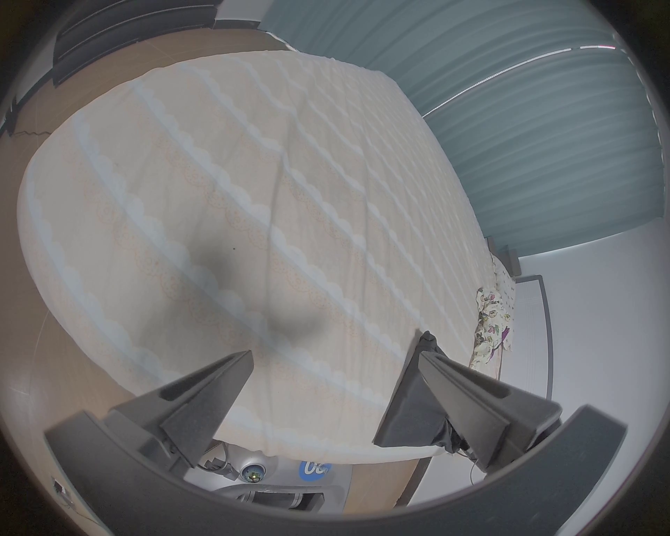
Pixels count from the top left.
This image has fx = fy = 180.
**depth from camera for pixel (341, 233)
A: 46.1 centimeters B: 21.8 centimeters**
B: 21.8 centimeters

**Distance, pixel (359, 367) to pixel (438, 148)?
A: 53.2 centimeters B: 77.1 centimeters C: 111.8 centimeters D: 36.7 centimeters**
C: 111.8 centimeters

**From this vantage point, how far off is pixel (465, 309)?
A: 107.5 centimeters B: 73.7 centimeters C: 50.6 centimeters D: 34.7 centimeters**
C: 50.6 centimeters

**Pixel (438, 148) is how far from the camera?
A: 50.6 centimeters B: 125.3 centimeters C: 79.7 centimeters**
C: 79.7 centimeters

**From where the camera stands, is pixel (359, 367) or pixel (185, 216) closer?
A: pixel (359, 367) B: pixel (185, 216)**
B: pixel (185, 216)

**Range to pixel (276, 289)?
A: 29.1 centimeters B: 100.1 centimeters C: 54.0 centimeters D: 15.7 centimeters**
D: 15.7 centimeters

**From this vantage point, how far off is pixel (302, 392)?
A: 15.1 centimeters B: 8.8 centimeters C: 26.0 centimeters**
A: 15.1 centimeters

